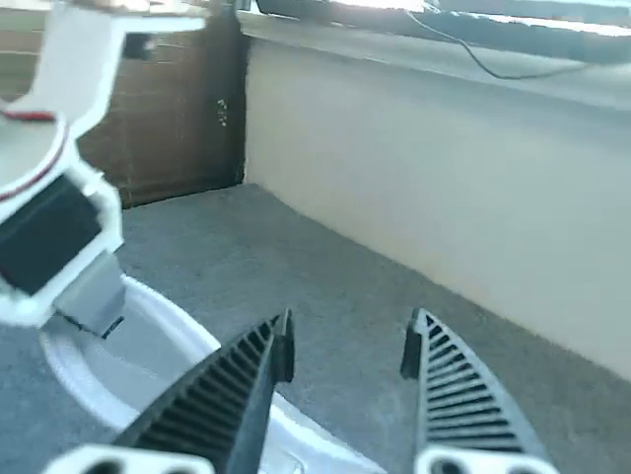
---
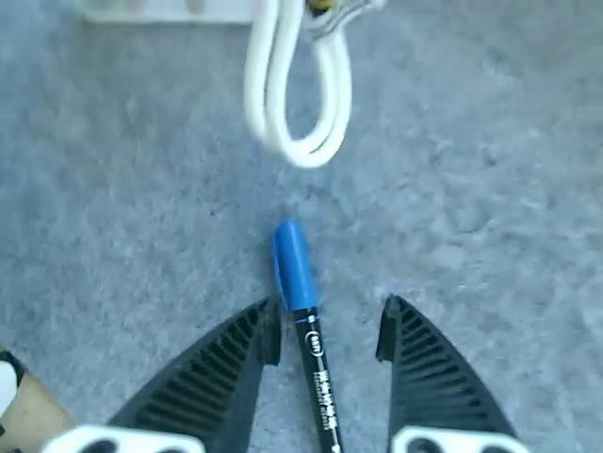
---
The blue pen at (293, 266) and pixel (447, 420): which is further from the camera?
The blue pen at (293, 266)
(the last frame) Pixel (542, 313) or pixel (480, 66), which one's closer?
Pixel (542, 313)
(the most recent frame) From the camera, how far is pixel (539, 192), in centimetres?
21 cm
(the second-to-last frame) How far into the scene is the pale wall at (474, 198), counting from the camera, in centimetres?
49 cm
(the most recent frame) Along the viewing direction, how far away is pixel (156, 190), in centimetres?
22 cm
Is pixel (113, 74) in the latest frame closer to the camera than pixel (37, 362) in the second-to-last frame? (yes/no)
Yes
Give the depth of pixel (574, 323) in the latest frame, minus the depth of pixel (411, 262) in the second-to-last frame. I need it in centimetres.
-39 cm
